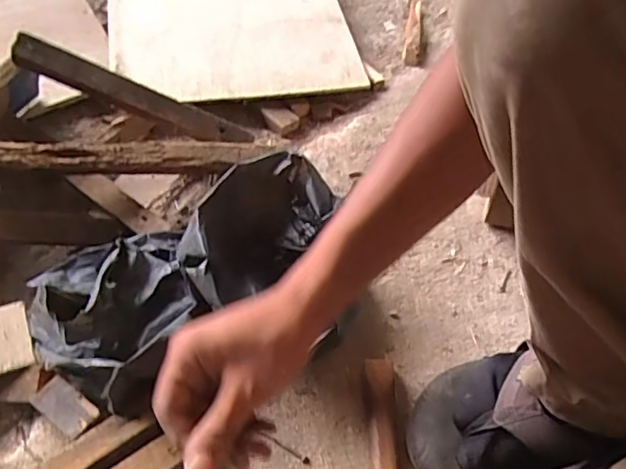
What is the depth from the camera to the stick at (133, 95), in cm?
63.4
